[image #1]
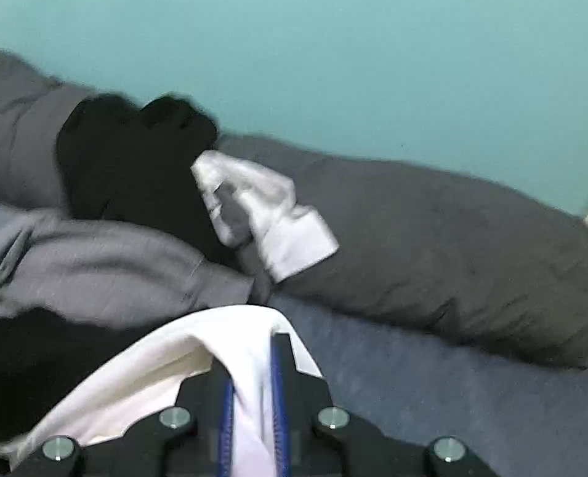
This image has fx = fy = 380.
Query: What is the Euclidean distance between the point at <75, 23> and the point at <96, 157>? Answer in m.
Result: 0.497 m
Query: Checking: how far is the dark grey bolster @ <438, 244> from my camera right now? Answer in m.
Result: 0.591 m
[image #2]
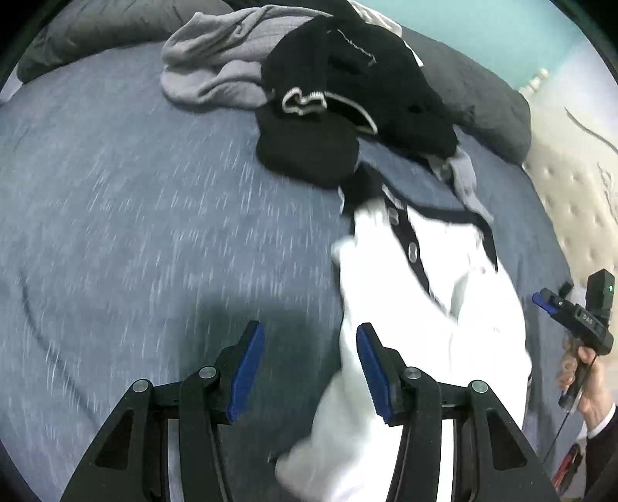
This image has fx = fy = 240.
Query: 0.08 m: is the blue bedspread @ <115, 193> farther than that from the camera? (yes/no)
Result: yes
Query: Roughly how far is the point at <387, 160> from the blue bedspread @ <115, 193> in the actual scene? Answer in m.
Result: 0.320 m
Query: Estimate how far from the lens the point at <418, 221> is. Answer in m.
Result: 0.240 m
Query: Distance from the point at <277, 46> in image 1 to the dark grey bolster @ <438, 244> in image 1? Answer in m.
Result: 0.503 m
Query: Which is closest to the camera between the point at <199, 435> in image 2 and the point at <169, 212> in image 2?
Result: the point at <199, 435> in image 2
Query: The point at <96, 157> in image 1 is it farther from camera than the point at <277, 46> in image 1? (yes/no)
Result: no
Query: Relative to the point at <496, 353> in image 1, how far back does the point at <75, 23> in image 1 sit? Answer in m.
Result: 0.107 m
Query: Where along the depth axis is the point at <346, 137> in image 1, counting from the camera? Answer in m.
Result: 0.796 m
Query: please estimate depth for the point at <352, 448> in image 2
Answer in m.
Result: 0.110 m
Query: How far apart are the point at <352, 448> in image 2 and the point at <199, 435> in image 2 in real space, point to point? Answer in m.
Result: 0.110 m
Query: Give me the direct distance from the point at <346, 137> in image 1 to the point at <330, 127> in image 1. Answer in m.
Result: 0.041 m
